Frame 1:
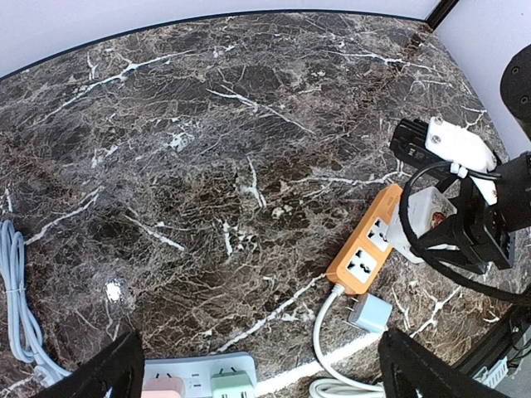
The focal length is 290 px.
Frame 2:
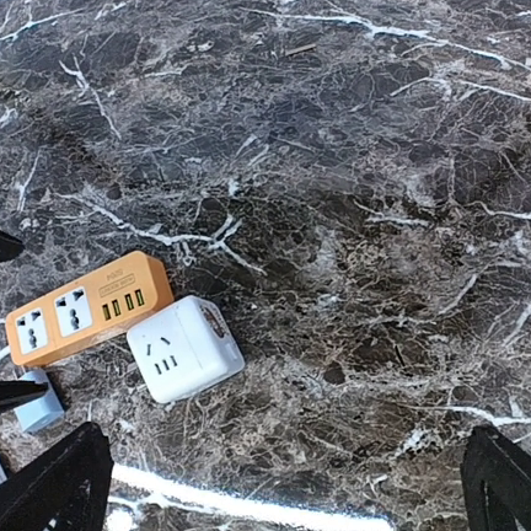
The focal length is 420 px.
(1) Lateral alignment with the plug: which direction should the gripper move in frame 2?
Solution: Left
